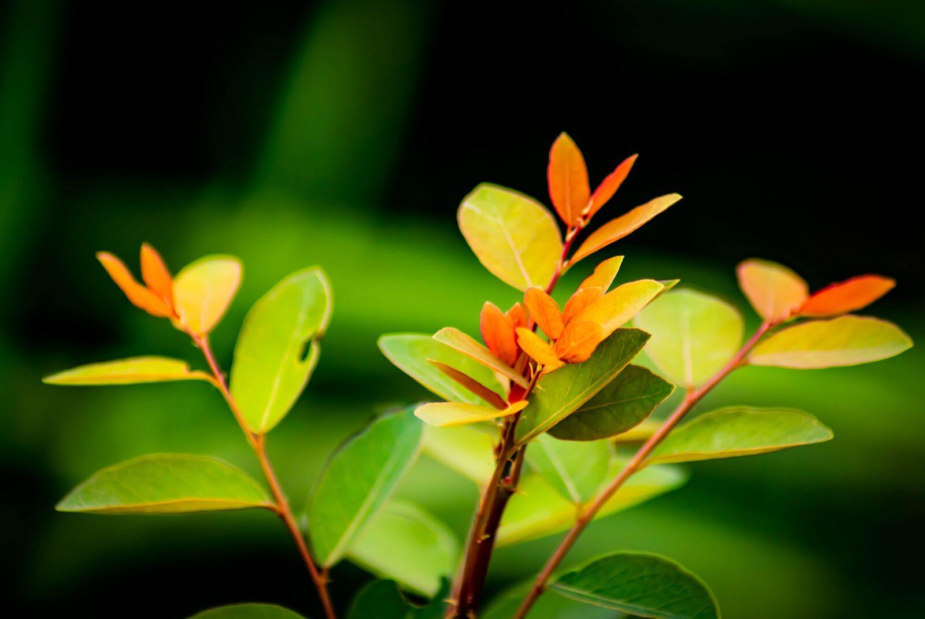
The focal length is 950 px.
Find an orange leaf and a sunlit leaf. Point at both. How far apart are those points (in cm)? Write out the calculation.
Orange leaf: pixel (622, 226), depth ≈ 16.6 cm
Sunlit leaf: pixel (165, 486), depth ≈ 18.1 cm
Gap in the image plane ≈ 9.8 cm
Depth gap = 18.1 - 16.6 = 1.5 cm
Straight-line distance = √(gap in the image plane² + depth gap²) = √(9.8² + 1.5²) = 9.9 cm
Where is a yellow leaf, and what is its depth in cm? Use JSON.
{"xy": [462, 412], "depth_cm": 15.3}
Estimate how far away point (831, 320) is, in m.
0.188
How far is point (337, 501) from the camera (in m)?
0.206
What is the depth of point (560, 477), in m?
0.205
